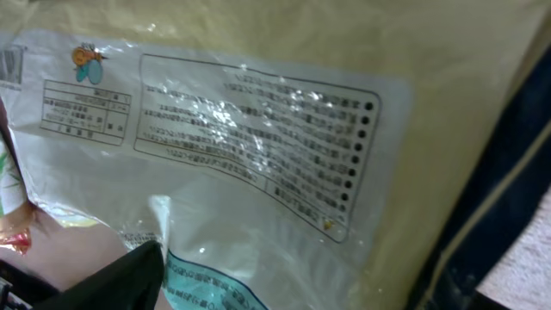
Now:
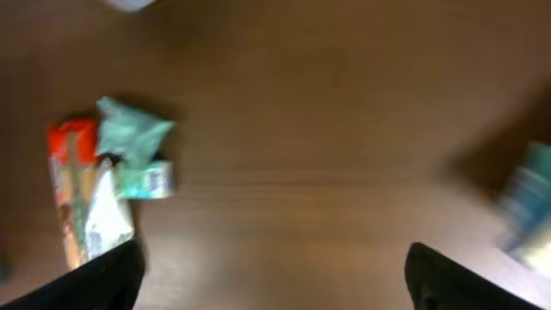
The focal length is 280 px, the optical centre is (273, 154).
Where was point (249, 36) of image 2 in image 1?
out of view
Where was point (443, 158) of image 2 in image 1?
out of view
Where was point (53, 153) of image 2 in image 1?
out of view
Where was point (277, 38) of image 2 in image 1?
out of view
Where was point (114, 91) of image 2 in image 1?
out of view
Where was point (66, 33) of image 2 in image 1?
out of view
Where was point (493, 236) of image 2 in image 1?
out of view
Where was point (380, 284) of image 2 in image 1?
out of view
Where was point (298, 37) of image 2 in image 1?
out of view
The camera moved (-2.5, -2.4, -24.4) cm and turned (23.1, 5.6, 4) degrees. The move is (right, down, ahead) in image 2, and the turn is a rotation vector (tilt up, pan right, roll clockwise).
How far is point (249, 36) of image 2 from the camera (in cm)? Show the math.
In image 1: out of view, so can't triangulate
Estimated depth ≈ 34.7 cm
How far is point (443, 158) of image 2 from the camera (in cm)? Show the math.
In image 1: out of view, so can't triangulate
Estimated depth ≈ 29.1 cm
